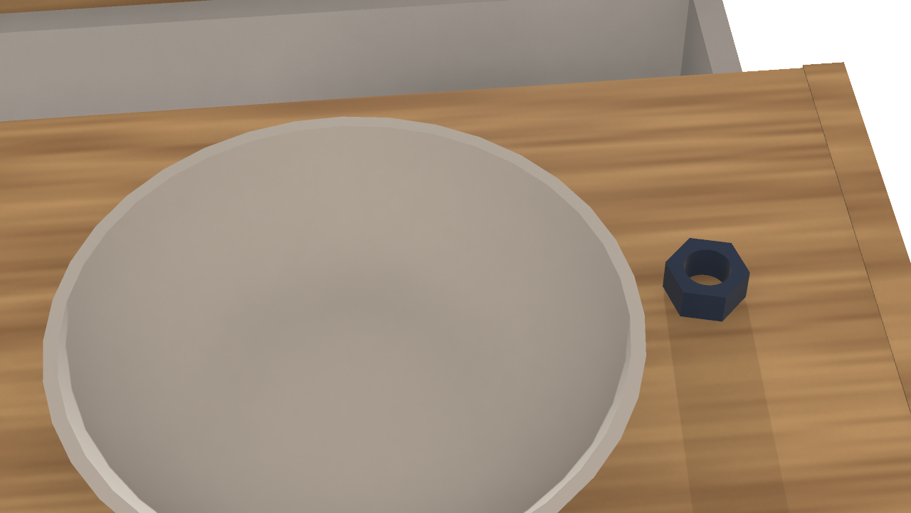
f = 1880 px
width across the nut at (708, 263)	0.018 m
